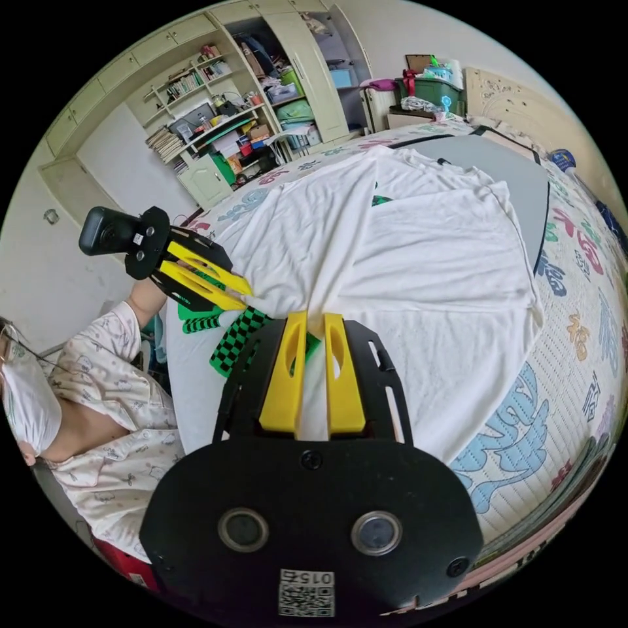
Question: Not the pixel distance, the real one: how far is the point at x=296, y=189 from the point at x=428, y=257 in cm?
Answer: My estimate is 49.7 centimetres.

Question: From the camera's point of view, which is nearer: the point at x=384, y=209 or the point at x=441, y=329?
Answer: The point at x=441, y=329 is the nearer one.

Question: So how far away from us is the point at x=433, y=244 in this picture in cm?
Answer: Its depth is about 26.0 centimetres.

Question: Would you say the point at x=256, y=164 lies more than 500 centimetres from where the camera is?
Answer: No.

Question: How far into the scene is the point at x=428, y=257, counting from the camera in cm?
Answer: I'd say 25.3 centimetres.

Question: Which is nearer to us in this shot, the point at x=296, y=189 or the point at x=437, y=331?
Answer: The closer one is the point at x=437, y=331.

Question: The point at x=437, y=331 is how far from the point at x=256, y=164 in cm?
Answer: Roughly 388.5 centimetres in a straight line.

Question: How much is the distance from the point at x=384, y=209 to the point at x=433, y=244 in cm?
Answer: Approximately 14.7 centimetres.

